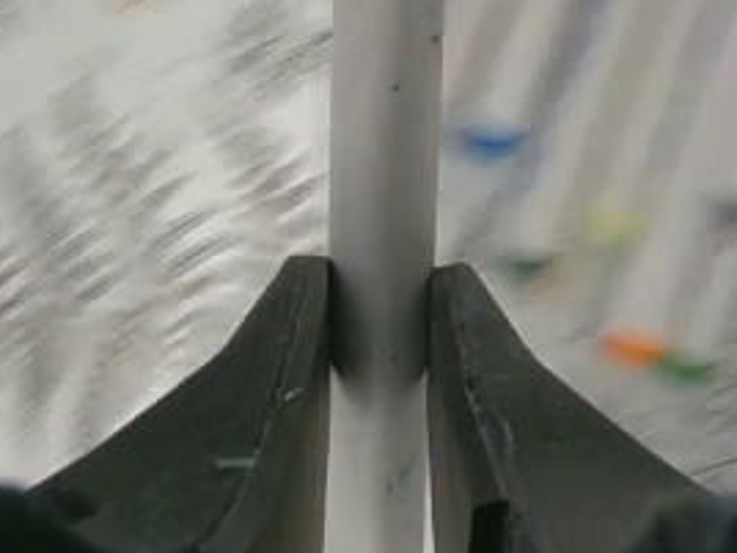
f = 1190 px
Operator: distance from camera to the spot at (x=1, y=147)? Answer in a sentence.
Robot: The range from the camera to the spot at (x=1, y=147) is 27.3 centimetres.
Operator: Of the two, the spot at (x=512, y=521) and the spot at (x=661, y=70), which is closest to the camera? Answer in a sentence.
Robot: In the comparison between the spot at (x=512, y=521) and the spot at (x=661, y=70), the closer to the camera is the spot at (x=512, y=521).
Operator: Is the spot at (x=562, y=317) located more distant from the camera compared to the spot at (x=369, y=438)?
Robot: Yes.
Operator: What's farther from the viewpoint: the spot at (x=504, y=477) or the spot at (x=17, y=138)? Answer in a sentence.
Robot: Of the pair the spot at (x=504, y=477) and the spot at (x=17, y=138), the one farther out is the spot at (x=17, y=138).
Operator: How long would a straight line from the spot at (x=369, y=438) to the spot at (x=661, y=70) be? Answer in a sentence.
Robot: The straight-line distance between the spot at (x=369, y=438) and the spot at (x=661, y=70) is 12.4 centimetres.
